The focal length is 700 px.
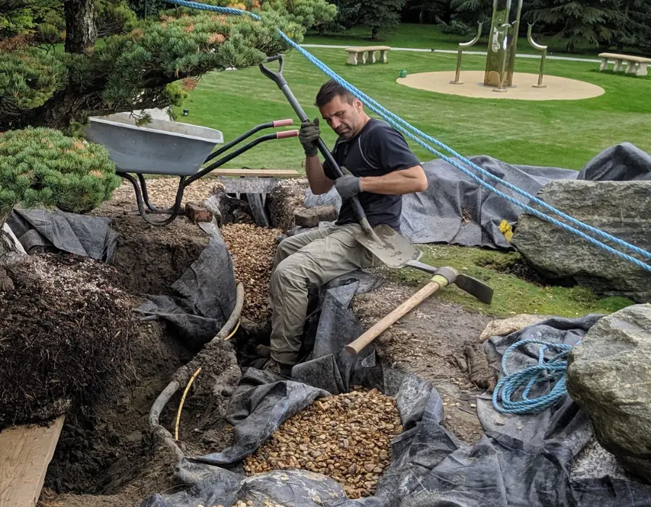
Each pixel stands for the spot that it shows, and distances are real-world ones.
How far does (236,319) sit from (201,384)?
0.78 metres

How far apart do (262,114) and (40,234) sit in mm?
5675

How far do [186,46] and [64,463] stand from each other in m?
2.17

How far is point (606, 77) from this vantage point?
14.5 meters

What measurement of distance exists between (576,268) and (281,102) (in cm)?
658

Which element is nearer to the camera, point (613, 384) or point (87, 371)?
point (613, 384)

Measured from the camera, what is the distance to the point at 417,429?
114 inches

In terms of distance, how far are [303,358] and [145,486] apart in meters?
1.45

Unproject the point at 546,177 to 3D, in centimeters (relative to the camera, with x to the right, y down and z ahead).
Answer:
(200, -68, 635)

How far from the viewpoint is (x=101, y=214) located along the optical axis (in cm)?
511

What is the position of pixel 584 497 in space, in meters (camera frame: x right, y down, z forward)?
(0.94, 0.88, 2.54)

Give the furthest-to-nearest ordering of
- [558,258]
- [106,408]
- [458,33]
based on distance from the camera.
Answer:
[458,33] > [558,258] > [106,408]

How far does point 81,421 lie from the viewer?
12.1ft

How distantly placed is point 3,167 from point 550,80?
1300 centimetres

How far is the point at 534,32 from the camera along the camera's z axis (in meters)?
22.3

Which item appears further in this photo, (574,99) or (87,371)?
(574,99)

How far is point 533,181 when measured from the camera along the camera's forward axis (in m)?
6.06

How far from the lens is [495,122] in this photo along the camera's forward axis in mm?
9844

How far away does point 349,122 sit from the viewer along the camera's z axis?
4.17 metres

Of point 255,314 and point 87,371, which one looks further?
point 255,314

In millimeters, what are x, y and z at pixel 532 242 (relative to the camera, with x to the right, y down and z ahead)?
(1457, -74, 4934)

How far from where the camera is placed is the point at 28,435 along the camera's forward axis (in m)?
3.22

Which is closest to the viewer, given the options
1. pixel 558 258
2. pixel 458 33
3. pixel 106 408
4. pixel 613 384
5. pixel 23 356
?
pixel 613 384
